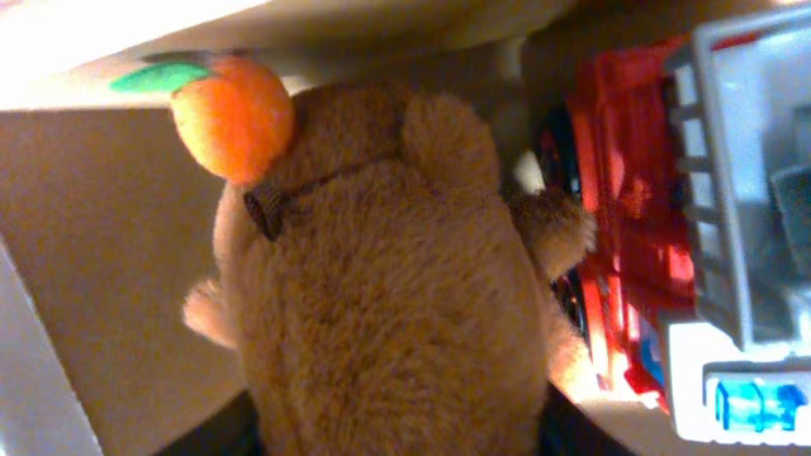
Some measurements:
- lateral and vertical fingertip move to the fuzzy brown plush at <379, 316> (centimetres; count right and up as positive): [-0.3, 3.1]
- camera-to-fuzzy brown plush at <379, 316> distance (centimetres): 6.5
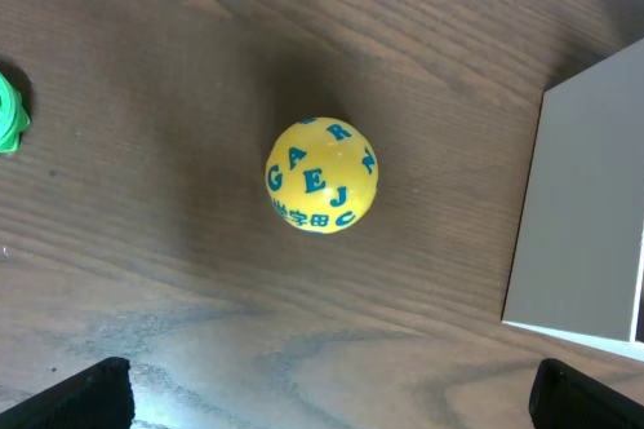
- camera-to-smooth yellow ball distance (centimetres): 21.5
